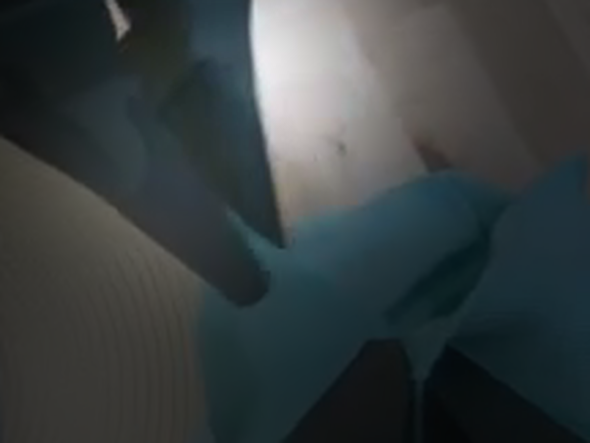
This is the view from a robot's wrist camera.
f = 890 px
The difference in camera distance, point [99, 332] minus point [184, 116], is 0.160m.
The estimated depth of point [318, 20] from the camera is 0.399m.
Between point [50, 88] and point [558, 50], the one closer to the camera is point [50, 88].
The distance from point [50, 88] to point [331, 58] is 0.232m.
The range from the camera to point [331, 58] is 0.394m.
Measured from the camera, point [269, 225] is 0.200m away.
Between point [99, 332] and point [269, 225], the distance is 0.181m.
